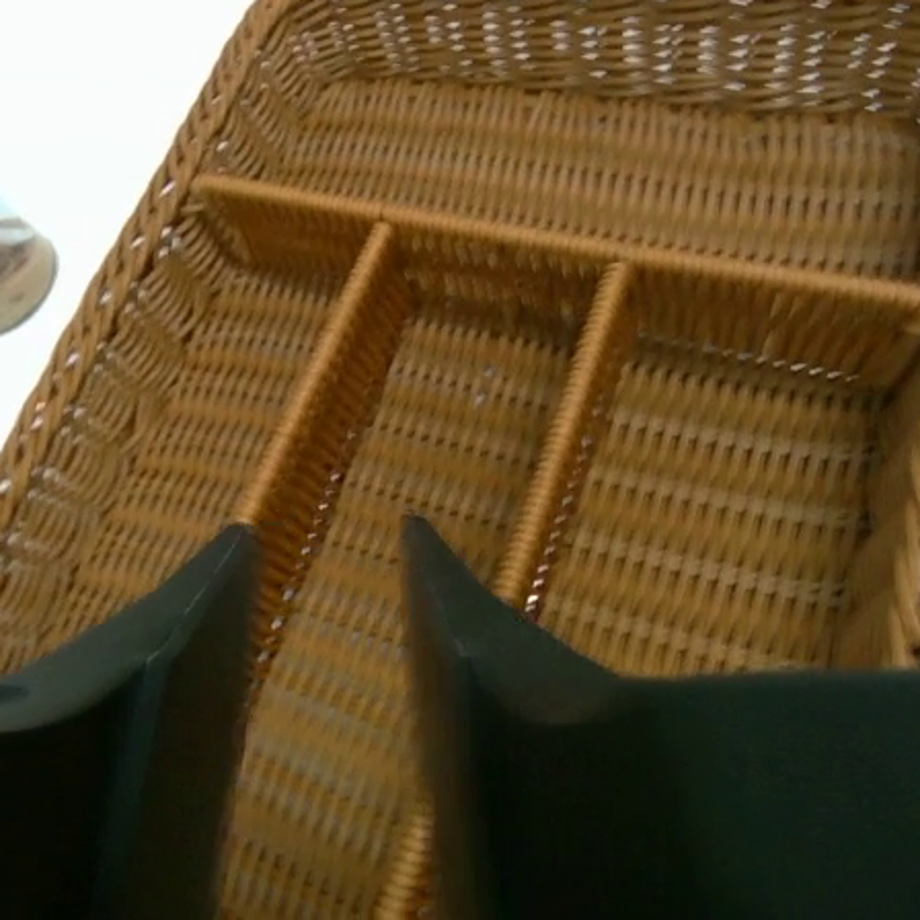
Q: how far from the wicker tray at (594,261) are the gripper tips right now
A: 15.7 centimeters.
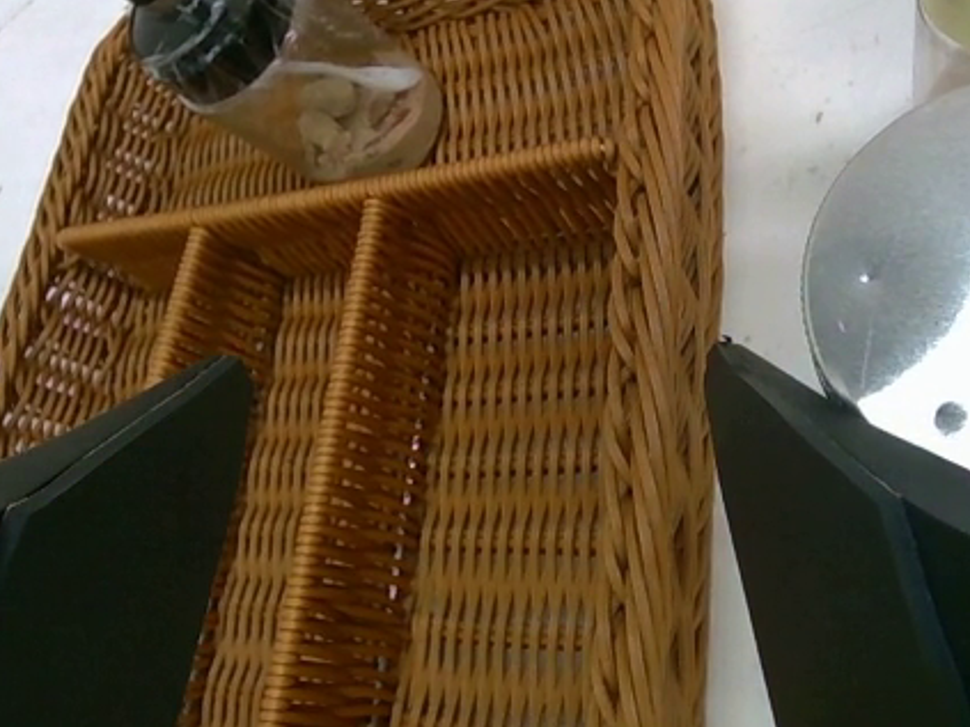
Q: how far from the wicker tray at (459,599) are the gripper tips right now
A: 15.5 centimeters.
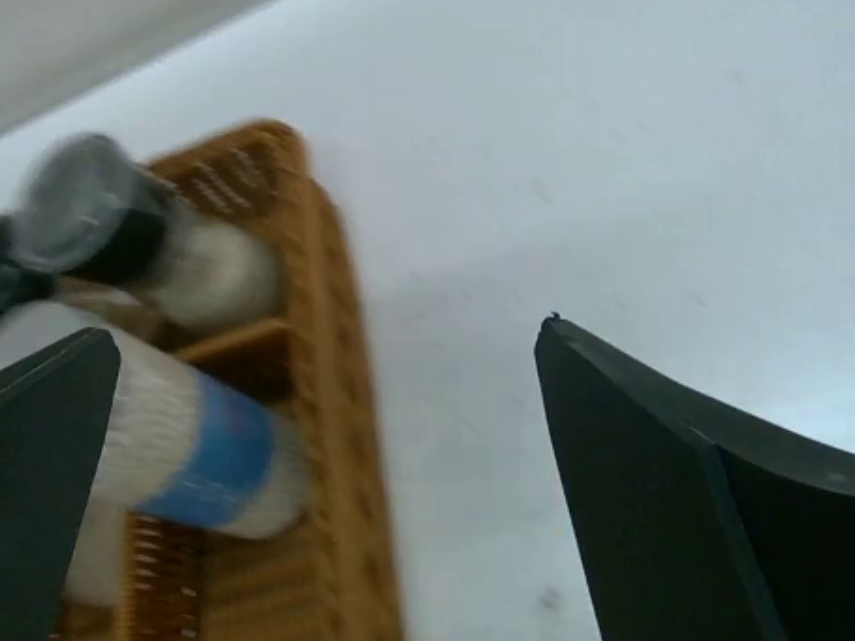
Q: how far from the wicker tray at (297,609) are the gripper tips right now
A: 21.7 centimeters.
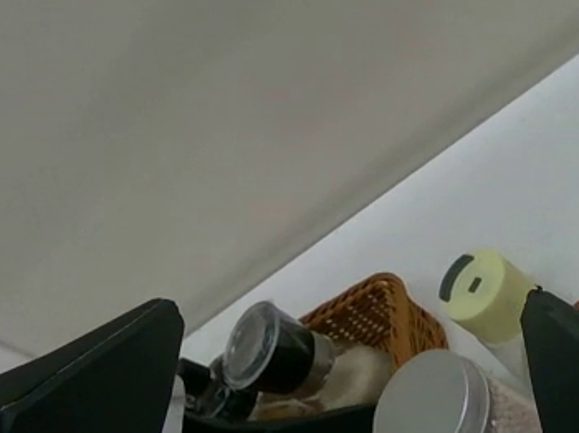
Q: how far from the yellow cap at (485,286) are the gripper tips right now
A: 21.7 centimeters.
